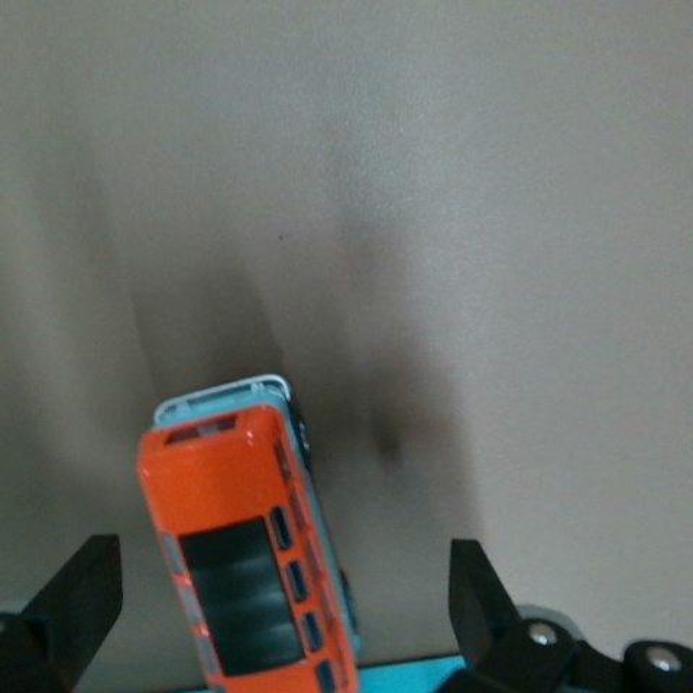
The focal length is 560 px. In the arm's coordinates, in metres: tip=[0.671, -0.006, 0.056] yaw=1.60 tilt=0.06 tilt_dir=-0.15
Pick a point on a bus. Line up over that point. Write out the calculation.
Bus: pixel (248, 557)
Going straight down, the gripper lands at: (290, 553)
Offset right in the image ≈ -0.011 m
Offset up in the image ≈ 0.003 m
Image right, in the arm's axes = (cos(yaw), sin(yaw)) = (cos(1.60), sin(1.60)) = (-0.029, 1.000)
Image up, in the arm's axes = (-sin(yaw), cos(yaw)) = (-1.000, -0.029)
Move = offset right · image right + offset up · image up = -0.011 · (-0.029, 1.000) + 0.003 · (-1.000, -0.029) = (-0.003, -0.011) m
Target = tip + move = (0.671, -0.006) + (-0.003, -0.011) = (0.668, -0.017) m
Distance to move = √((-0.003)² + (-0.011)²) = 0.011 m
Lined up already (within 0.02 m)? 0.011 < 0.02, so yes
